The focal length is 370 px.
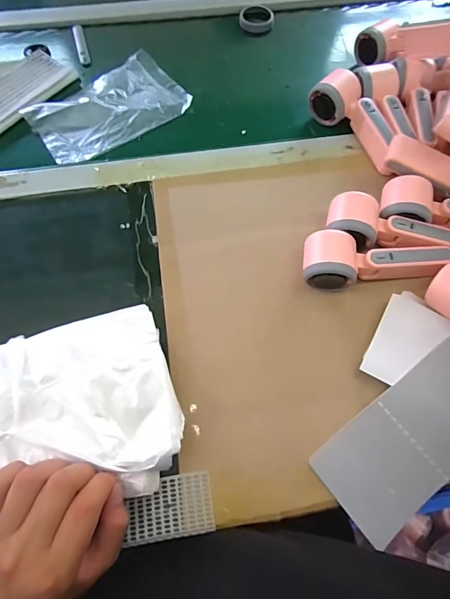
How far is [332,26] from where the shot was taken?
594mm

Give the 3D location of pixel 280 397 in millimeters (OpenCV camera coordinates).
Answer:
(59, 102, 386)

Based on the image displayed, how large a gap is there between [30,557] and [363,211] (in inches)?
17.09

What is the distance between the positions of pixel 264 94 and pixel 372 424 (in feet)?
1.58

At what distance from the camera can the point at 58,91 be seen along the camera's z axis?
0.55m

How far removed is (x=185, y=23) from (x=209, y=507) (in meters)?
0.69

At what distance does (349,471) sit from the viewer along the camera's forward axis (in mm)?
361

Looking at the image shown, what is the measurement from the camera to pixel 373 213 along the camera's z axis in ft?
1.36

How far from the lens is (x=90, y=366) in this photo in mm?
353

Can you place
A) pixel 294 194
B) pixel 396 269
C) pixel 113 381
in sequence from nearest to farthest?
pixel 113 381, pixel 396 269, pixel 294 194

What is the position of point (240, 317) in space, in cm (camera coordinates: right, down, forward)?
(1.8, 1.9, 41.2)

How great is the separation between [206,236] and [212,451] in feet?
0.80

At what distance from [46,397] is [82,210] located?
0.786 feet

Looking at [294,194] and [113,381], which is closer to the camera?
[113,381]

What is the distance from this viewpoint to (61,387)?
34.5 centimetres

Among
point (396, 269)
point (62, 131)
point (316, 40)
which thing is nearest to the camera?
point (396, 269)

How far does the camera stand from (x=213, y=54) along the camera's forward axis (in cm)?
55.9

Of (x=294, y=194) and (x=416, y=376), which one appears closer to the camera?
(x=416, y=376)

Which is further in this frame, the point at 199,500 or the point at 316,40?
the point at 316,40

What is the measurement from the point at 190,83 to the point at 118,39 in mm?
156

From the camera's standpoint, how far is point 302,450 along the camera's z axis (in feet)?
1.22

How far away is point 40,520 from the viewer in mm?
282

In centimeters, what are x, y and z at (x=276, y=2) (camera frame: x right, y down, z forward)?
(9.1, -52.6, 61.5)
